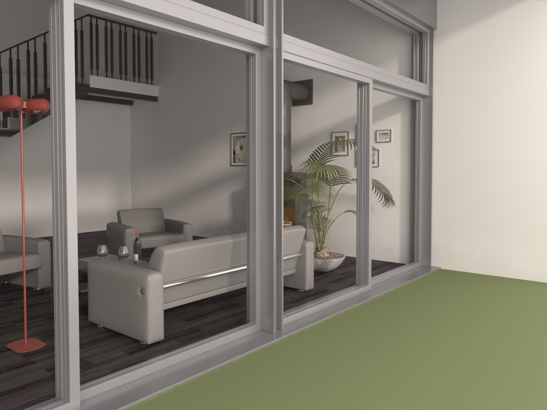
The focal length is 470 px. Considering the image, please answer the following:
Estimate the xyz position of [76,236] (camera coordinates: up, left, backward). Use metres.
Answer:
(-0.26, 1.02, -2.45)

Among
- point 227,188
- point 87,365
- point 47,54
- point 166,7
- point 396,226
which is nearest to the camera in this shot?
point 166,7

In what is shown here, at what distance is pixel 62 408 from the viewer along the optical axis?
242cm

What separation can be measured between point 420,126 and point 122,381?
472cm

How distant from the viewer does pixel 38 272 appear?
4963 millimetres

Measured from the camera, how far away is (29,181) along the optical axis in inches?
346

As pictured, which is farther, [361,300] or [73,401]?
[361,300]

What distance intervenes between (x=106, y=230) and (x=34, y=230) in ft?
4.65

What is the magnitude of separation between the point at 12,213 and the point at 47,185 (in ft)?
2.67

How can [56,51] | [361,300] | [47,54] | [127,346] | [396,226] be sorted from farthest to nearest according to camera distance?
1. [47,54]
2. [396,226]
3. [361,300]
4. [127,346]
5. [56,51]

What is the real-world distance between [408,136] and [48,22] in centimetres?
800

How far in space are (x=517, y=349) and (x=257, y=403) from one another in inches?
77.9

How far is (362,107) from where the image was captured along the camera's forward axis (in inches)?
193

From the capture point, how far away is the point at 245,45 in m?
3.52

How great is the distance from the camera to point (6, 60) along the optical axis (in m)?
9.37

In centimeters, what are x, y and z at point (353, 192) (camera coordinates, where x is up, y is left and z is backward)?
(-8, -117, -691)

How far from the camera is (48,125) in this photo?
9.04m

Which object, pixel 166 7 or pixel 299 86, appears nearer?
pixel 166 7

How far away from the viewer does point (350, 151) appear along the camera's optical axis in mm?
6913

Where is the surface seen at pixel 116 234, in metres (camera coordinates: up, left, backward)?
(-0.63, 2.07, -6.26)

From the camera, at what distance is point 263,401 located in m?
2.63

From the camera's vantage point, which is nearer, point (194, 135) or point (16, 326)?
point (16, 326)

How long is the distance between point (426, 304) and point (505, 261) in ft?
5.65
